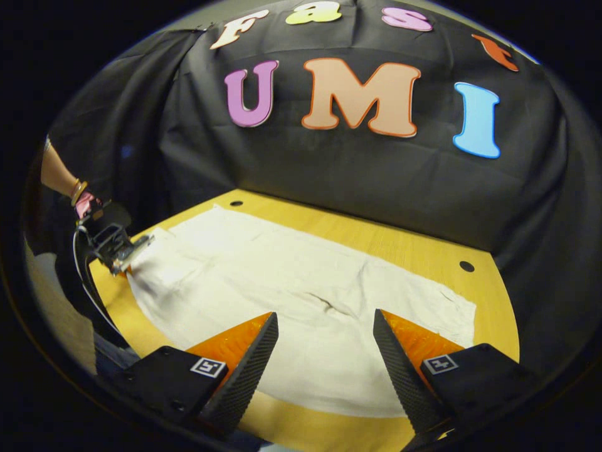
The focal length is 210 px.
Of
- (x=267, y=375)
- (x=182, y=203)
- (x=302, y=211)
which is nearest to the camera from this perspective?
(x=267, y=375)

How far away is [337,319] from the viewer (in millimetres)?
318

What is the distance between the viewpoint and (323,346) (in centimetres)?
26.4

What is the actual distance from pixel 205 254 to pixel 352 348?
42.1cm

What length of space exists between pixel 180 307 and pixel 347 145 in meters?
0.653

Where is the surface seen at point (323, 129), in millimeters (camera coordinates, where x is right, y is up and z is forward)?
(62, 351, 571)

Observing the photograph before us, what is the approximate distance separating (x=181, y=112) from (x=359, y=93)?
757 millimetres

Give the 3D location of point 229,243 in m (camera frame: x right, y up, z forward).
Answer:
(-0.200, -0.053, 0.536)

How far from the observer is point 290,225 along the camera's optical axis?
0.649 meters

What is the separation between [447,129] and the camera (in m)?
0.413

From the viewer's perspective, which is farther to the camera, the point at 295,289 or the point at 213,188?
the point at 213,188

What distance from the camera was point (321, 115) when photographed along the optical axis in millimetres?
546

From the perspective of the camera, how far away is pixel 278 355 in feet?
0.810

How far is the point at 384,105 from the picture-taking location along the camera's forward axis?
1.503 feet

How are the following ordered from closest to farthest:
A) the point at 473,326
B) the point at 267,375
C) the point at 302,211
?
the point at 267,375, the point at 473,326, the point at 302,211

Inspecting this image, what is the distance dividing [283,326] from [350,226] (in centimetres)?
45.7

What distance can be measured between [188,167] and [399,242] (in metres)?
0.946

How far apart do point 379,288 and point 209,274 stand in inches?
14.84

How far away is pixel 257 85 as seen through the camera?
54.0 cm

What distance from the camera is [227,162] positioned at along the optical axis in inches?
31.05

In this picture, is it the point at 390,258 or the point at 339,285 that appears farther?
the point at 390,258

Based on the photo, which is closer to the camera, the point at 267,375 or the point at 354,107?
the point at 267,375

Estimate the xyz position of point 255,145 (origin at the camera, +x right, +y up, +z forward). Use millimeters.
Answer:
(-179, 342, 697)
